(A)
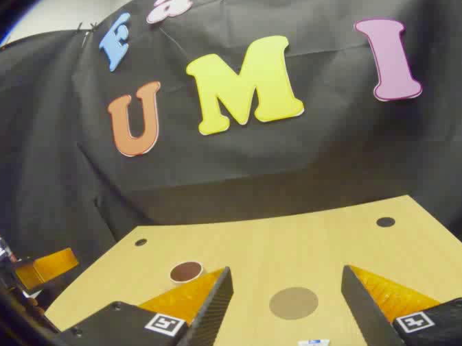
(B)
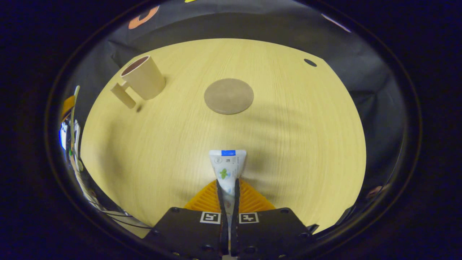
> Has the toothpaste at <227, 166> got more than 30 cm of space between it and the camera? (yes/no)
No.
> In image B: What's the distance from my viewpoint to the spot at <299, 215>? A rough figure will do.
About 12 cm.
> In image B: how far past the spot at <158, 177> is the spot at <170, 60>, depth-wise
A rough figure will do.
About 11 cm.
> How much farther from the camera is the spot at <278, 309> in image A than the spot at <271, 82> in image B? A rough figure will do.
11 cm.
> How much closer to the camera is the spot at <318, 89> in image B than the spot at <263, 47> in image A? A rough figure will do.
39 cm.
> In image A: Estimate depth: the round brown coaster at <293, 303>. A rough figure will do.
About 31 cm.
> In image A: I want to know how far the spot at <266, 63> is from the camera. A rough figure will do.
About 60 cm.
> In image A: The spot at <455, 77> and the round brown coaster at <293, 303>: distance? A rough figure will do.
About 84 cm.
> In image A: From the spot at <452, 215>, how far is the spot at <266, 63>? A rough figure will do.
About 86 cm.
